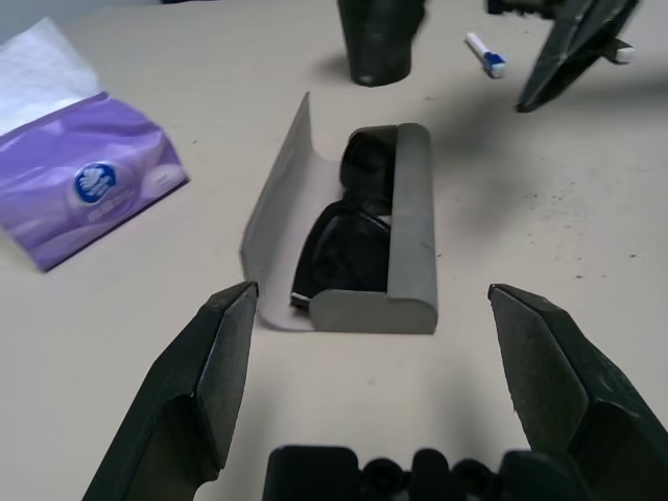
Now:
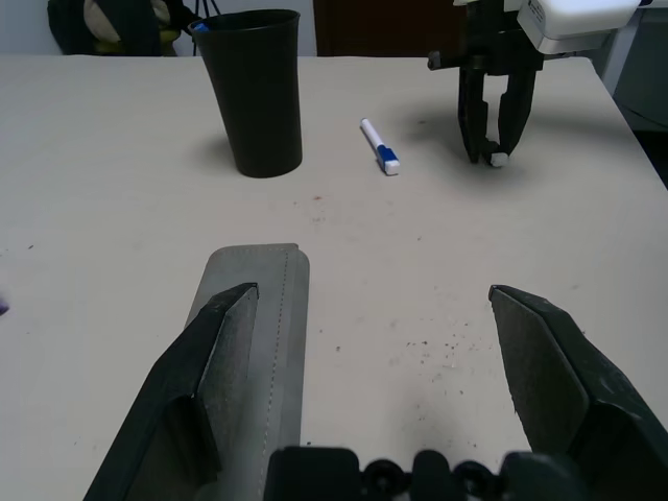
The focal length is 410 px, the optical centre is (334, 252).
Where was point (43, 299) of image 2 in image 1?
[210, 175]
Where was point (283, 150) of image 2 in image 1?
[394, 59]
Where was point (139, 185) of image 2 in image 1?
[267, 97]
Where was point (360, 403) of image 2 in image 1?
[475, 237]
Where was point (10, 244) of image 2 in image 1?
[176, 142]
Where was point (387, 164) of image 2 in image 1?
[494, 67]
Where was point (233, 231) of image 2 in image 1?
[354, 126]
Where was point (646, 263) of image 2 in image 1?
out of view
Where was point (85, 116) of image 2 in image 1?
[209, 48]
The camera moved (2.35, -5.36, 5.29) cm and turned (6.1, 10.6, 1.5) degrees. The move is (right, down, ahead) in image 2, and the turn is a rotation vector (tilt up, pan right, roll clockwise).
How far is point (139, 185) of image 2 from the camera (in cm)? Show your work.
Match in image 1: (267, 97)
Lens distortion: small
With the camera's turn undone = (267, 97) rotated by (-6.1, -10.6, -1.5) degrees = (186, 142)
Shift in x = 186 - 139 = 47 px
Pixels from centre = 186 - 334 = -148 px
Depth = (focal length * move right - pixels from centre * move ahead) / shift = (410 * 2.35 - (-148) * 5.29) / 47 = (963.5 - (-782.92)) / 47 = 1746.42 / 47 = 37.2 cm
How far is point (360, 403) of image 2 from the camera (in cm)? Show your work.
Match in image 1: (475, 237)
Lens distortion: small
With the camera's turn undone = (475, 237) rotated by (-6.1, -10.6, -1.5) degrees = (395, 278)
Shift in y = 278 - 403 = -125 px
Pixels from centre = 278 - 252 = 26 px
Depth = (focal length * move down - pixels from centre * move ahead) / shift = (410 * (-5.36) - 26 * 5.29) / (-125) = (-2197.6 - 137.54) / (-125) = -2335.14 / (-125) = 18.7 cm
